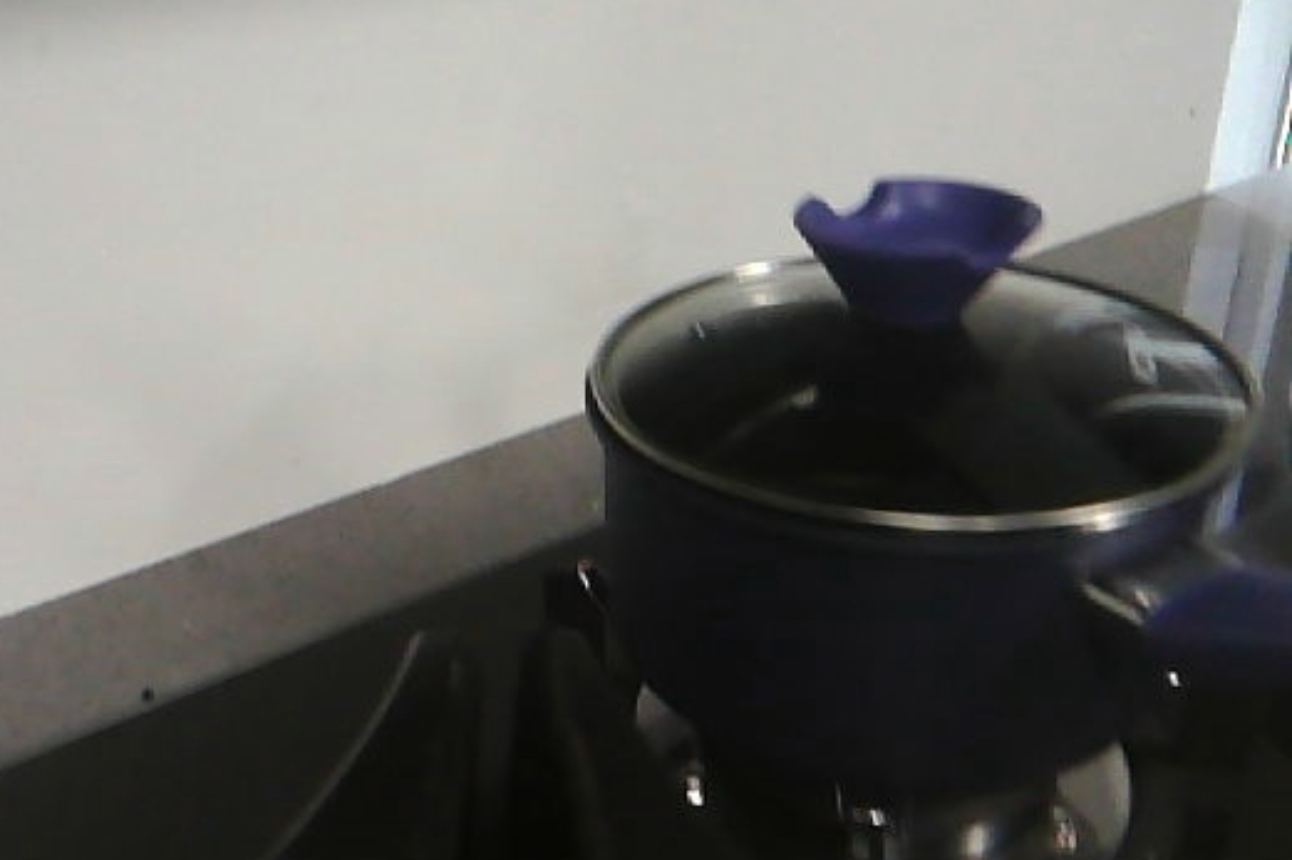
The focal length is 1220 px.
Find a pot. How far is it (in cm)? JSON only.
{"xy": [913, 469], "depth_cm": 27.8}
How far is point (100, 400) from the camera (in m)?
0.494
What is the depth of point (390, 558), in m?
0.527
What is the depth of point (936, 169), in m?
0.708
